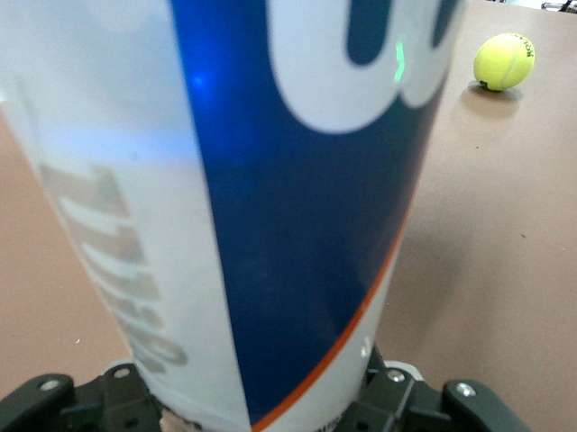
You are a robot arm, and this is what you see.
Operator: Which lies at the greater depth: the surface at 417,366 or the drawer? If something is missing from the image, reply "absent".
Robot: absent
Operator: Could you work out the distance between the ball at 503,61 and the surface at 288,319? Give it in metres. Round it. If something is missing from the image, reply "absent".
Robot: 0.49
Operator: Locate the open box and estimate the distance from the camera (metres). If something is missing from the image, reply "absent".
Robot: absent
